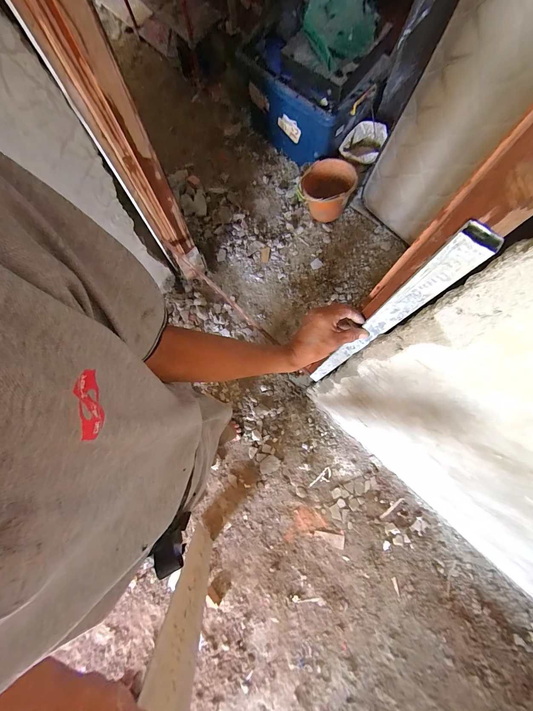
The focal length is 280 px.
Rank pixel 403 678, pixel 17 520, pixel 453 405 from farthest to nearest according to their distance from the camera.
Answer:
pixel 403 678 → pixel 453 405 → pixel 17 520

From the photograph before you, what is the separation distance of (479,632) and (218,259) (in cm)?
206.2

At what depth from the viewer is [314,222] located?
1625 mm

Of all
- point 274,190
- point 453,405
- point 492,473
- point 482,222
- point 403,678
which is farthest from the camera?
point 274,190

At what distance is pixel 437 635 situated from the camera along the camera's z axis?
118.1 cm

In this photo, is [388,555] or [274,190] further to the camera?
[274,190]

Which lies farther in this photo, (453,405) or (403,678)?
(403,678)

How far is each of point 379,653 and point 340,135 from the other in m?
2.425

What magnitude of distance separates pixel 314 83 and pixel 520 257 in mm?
1625

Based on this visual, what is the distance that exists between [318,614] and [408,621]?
0.386 m

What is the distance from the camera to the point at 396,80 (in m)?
1.364

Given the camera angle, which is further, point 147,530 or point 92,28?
point 92,28

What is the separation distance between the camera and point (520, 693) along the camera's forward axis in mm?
1096

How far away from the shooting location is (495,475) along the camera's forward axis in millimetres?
492

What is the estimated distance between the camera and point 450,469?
0.642 metres

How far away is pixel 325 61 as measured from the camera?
3.992 feet

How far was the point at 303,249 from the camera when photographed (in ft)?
5.184

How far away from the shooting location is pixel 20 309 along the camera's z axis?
157mm

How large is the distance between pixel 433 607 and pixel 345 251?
1.726 m

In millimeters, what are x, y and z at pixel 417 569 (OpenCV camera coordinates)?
(671, 949, 1252)

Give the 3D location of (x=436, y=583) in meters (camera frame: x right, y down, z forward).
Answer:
(0.743, 0.996, 1.233)

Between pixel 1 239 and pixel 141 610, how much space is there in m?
1.693

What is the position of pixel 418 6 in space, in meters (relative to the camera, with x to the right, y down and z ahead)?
(0.617, -1.416, 1.141)
